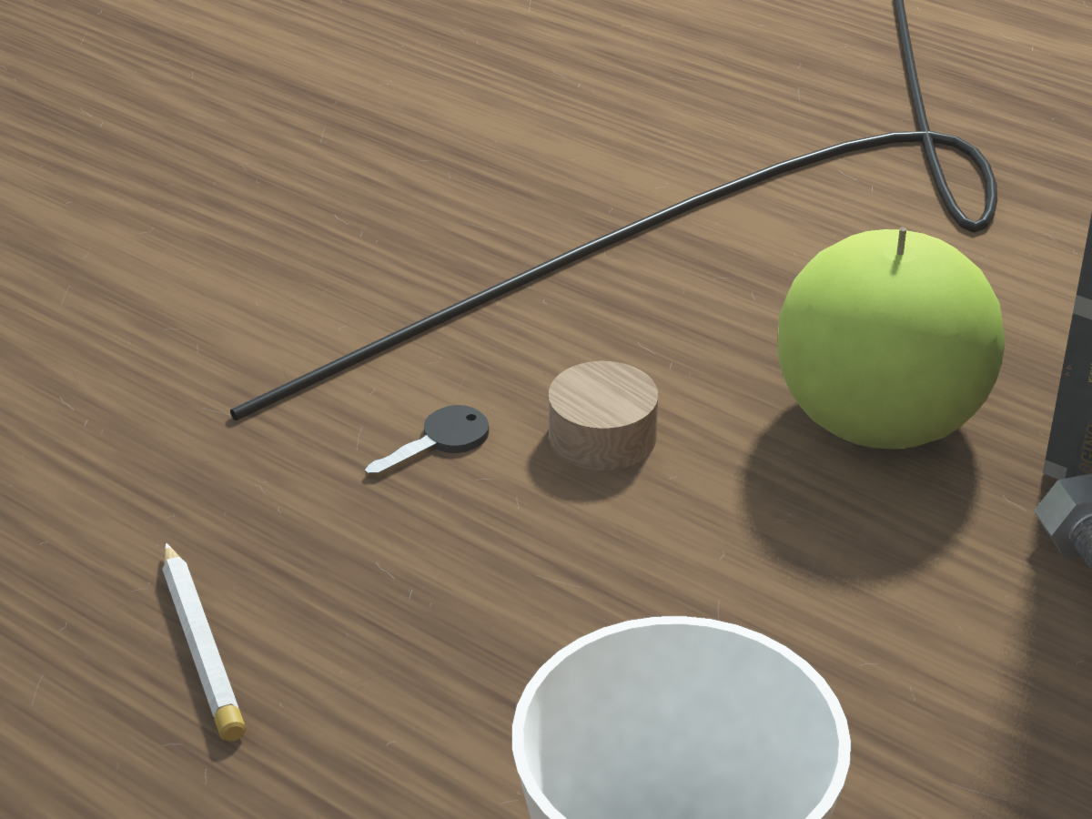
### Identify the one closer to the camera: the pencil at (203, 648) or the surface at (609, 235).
The pencil at (203, 648).

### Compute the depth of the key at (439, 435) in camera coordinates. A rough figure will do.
The camera is 75 cm from the key at (439, 435).

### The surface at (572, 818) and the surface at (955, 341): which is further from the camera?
The surface at (955, 341) is the more distant one.

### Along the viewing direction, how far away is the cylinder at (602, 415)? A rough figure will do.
Looks like 73 cm.

